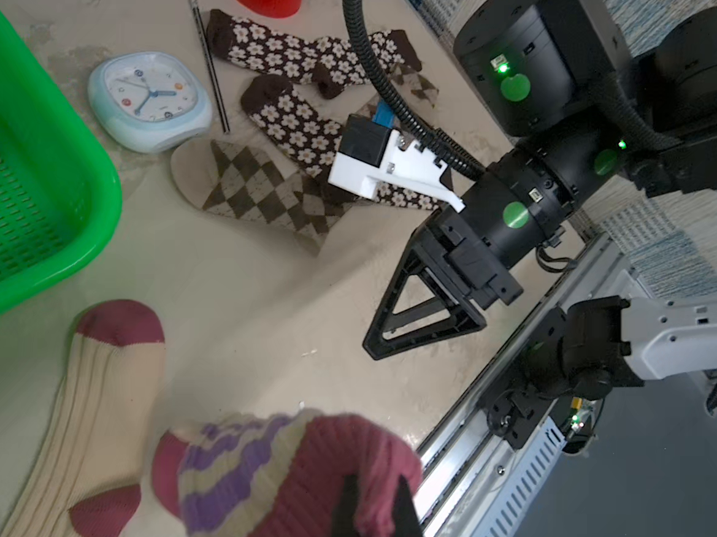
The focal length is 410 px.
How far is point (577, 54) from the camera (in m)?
0.206
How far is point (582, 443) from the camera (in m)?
0.521
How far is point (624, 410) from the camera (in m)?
0.573
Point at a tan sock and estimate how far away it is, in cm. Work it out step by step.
Pixel: (81, 495)
Endpoints: (33, 469), (132, 514)
Size in the image = sqrt((132 - 33)^2 + (514 - 469)^2) = 109 px
Real size ≈ 8.0 cm
Distance from the camera = focal length * real size / size in the image = 410 * 8.0 / 109 = 30.1 cm
